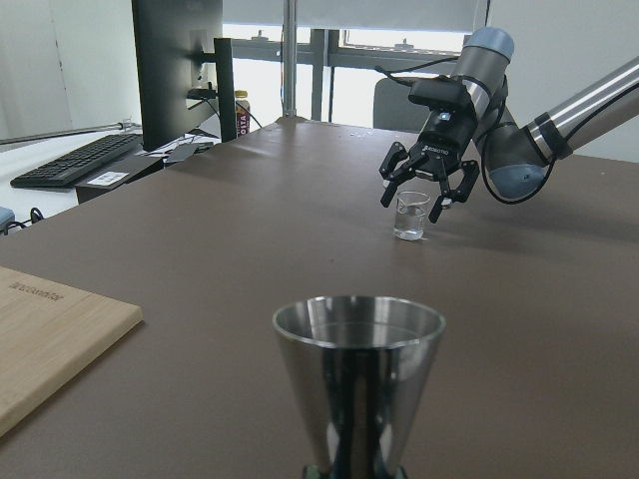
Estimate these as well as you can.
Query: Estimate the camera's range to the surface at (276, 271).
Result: I'd say 595mm.
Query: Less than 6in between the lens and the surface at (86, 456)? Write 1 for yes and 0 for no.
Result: 0
